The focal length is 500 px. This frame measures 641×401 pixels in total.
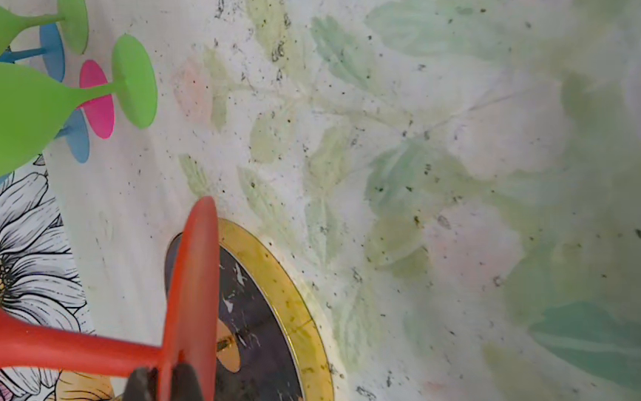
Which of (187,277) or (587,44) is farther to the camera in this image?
(587,44)

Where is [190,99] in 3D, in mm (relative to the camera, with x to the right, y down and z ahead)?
(-90, -65, 337)

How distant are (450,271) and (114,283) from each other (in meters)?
0.422

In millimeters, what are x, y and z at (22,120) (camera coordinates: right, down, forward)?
(-199, -47, 295)

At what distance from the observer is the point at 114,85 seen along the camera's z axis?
1.317 ft

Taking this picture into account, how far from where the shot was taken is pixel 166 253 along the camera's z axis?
43.3 centimetres

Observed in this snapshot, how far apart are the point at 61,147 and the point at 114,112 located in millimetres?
188

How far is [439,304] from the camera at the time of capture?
0.253 m

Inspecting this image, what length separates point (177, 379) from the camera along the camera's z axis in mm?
90

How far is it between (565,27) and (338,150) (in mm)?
107

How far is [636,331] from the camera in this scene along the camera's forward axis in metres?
0.206

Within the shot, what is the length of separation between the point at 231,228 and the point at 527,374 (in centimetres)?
17.1

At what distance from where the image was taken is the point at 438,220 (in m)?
0.239

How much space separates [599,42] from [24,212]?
2.258ft

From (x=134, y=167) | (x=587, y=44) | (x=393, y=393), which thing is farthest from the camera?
(x=134, y=167)

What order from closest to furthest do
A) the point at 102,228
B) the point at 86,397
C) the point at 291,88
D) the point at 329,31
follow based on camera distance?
the point at 329,31, the point at 291,88, the point at 102,228, the point at 86,397

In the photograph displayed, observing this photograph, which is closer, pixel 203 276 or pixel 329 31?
pixel 203 276

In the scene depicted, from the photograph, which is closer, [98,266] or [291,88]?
[291,88]

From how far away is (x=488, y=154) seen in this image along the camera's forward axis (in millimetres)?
215

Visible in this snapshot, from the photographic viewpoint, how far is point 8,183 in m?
0.635

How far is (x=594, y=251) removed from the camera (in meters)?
0.204

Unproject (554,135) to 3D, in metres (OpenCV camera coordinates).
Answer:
(0.073, -0.022, 0.198)

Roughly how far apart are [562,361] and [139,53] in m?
0.306
